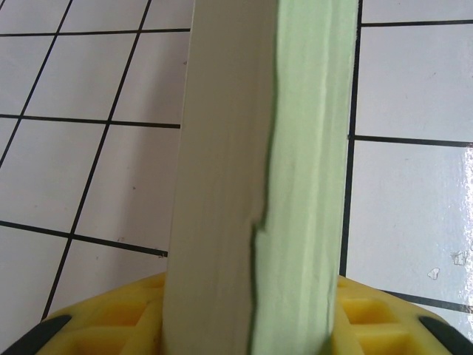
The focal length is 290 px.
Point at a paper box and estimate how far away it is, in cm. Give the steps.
Location: (307, 185)
Edge pixels: (178, 169), (343, 184)
Size in pixels = sqrt((343 - 178)^2 + (184 - 169)^2) = 166 px
Physical size: about 3.7 cm
Distance = focal length * physical size / size in pixels = 290 * 3.7 / 166 = 6.5 cm
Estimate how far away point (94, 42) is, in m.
0.292
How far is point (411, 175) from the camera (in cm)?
18.8
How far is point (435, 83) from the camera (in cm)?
20.4
